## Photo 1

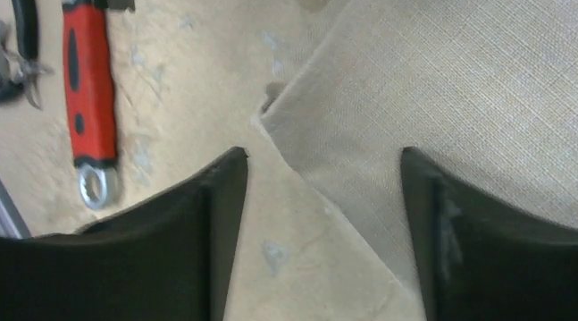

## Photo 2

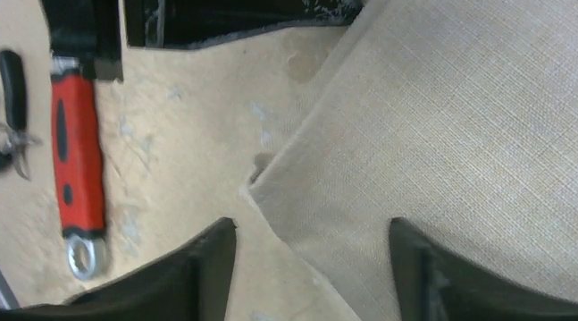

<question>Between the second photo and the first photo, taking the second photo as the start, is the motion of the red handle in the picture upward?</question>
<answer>yes</answer>
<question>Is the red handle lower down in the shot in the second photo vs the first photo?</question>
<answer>yes</answer>
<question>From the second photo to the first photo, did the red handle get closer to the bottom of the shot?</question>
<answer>no</answer>
